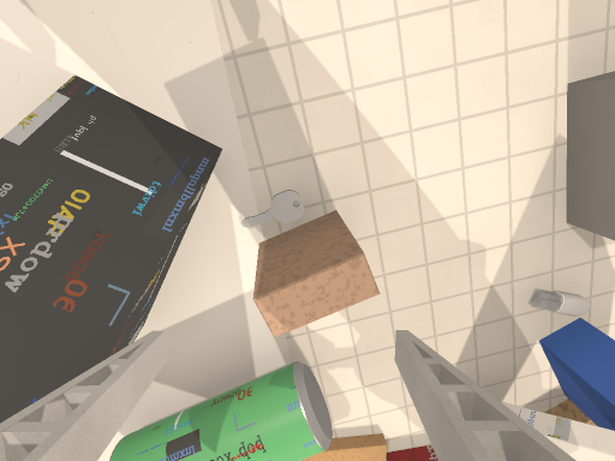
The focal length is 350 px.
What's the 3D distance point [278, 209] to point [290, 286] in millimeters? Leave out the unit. 67
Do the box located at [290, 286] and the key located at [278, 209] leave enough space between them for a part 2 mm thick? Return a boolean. true
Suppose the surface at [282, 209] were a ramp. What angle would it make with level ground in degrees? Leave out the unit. 0
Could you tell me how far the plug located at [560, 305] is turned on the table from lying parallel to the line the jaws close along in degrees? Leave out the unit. 13
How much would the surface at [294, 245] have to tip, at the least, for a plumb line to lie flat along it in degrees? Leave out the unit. 0
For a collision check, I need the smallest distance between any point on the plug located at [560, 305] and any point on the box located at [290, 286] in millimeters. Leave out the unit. 137
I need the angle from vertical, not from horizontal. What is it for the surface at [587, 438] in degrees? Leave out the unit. 0
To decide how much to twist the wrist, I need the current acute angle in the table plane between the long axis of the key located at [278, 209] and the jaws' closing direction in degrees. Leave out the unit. 20
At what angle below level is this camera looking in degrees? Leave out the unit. 71
